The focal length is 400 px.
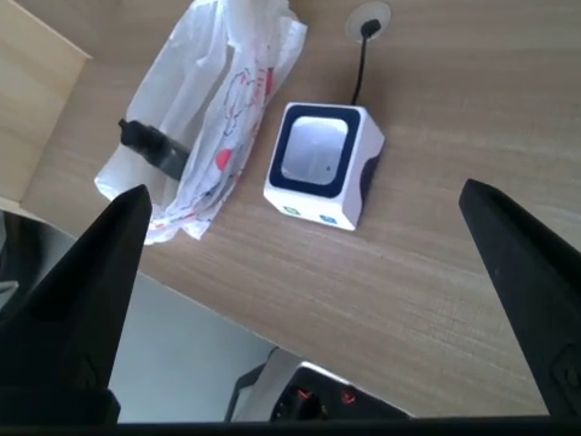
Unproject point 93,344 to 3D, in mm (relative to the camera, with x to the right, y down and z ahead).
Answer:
(-41, 26, 80)

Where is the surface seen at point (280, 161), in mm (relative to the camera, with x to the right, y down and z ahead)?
(-11, -59, 416)

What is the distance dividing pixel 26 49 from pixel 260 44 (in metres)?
0.509

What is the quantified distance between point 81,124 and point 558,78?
732 millimetres

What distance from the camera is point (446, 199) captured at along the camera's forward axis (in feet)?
1.281

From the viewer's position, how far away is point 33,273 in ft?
5.787

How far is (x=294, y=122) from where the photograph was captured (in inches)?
16.38

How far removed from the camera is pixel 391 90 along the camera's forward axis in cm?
45.3

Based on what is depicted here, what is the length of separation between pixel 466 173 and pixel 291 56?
27.1 centimetres

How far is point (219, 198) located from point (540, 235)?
0.410 metres

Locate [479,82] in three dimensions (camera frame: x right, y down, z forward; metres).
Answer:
(0.193, -0.138, 0.410)

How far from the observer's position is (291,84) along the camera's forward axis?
52.2cm

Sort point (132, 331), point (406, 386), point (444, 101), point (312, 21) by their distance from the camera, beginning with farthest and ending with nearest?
point (132, 331), point (312, 21), point (444, 101), point (406, 386)

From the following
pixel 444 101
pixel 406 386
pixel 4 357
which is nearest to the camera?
pixel 4 357

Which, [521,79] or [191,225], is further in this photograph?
[191,225]

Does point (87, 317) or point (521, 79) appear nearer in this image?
point (87, 317)

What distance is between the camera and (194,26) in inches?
21.90

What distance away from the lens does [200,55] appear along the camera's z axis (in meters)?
0.564

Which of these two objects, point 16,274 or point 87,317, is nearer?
point 87,317

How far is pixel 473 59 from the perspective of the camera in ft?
1.379

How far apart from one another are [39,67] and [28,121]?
0.104 meters

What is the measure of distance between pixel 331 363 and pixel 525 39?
1.240ft

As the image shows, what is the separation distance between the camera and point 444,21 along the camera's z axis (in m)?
0.449
